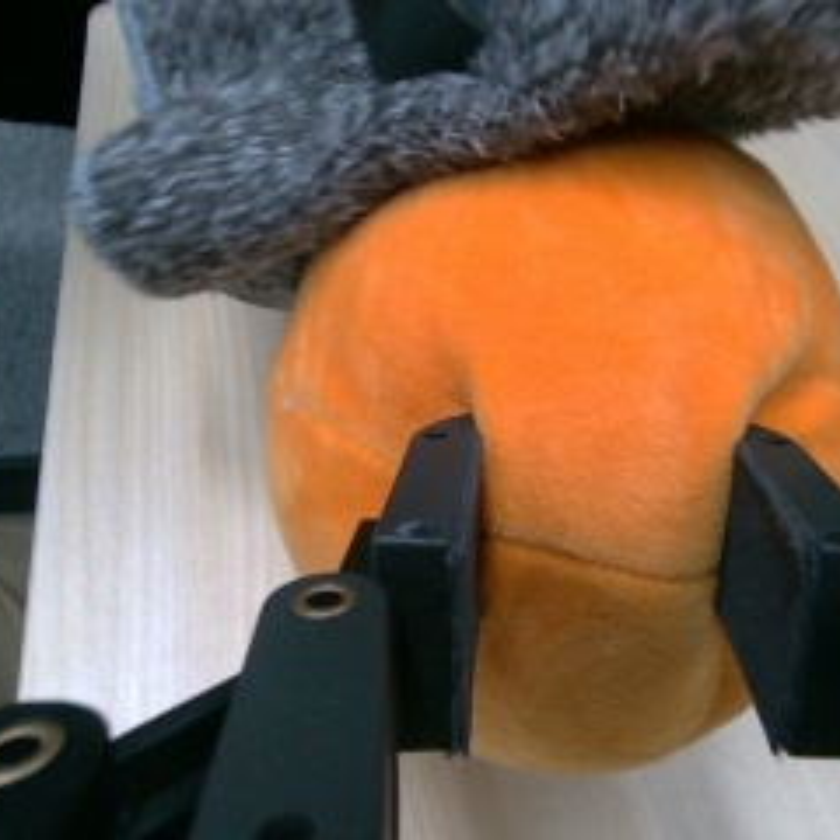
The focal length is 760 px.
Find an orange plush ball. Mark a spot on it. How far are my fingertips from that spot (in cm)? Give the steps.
Where the fingertips would meet: pixel (581, 464), depth ≈ 11.2 cm
Orange plush ball: pixel (586, 295), depth ≈ 9.1 cm
Ahead = object depth − fingertip depth = 9.1 − 11.2 = -2.1 cm
Right of the fingertips ≈ -0.1 cm
Down from the fingertips ≈ -2.1 cm
Distance = √(ahead² + right² + down²) = √((-2.1)² + (-0.1)² + (-2.1)²) = 3.0 cm
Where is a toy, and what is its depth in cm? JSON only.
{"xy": [551, 260], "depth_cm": 9.3}
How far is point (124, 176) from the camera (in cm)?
12.6
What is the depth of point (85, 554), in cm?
20.3
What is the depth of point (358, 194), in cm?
11.2
